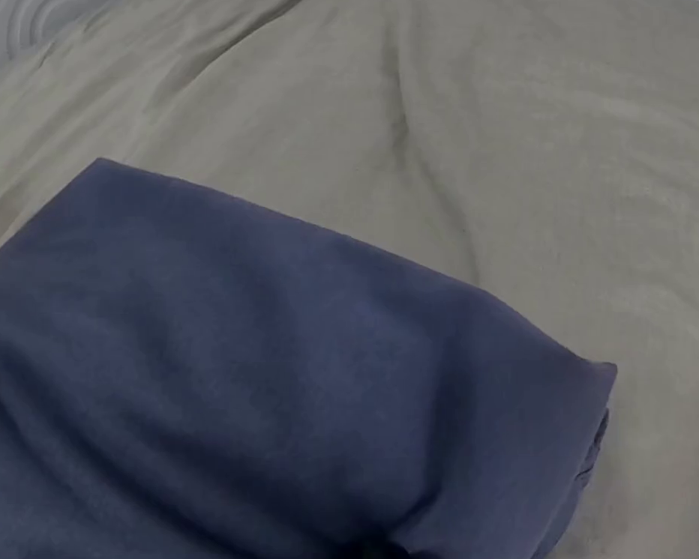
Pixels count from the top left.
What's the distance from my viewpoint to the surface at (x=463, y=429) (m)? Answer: About 0.10 m
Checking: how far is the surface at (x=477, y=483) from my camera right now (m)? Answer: About 0.09 m
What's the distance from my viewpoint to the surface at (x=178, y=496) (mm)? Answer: About 103 mm
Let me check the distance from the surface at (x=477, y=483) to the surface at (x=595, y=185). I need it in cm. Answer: About 14 cm
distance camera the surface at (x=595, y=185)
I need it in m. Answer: About 0.17 m
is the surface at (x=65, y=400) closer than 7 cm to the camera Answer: No
